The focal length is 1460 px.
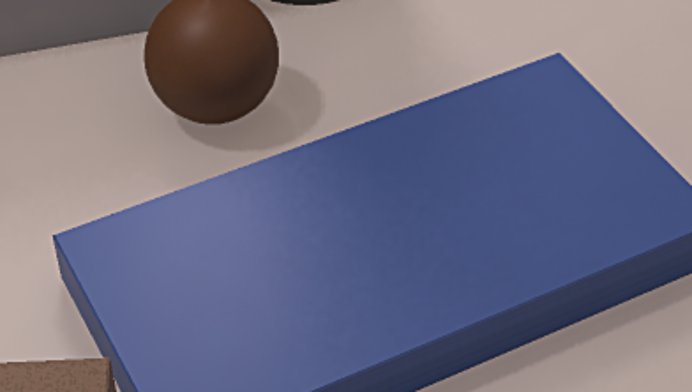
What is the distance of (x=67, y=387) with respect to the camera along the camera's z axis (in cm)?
44.7

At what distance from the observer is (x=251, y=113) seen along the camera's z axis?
62.9 cm

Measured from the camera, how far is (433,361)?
0.515 metres

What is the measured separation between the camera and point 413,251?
53.8 cm

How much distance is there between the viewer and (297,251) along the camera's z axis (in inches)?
21.17

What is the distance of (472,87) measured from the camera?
23.71 inches

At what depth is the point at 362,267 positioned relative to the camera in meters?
0.532

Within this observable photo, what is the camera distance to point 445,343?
0.512 meters

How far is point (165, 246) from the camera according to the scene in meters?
0.540
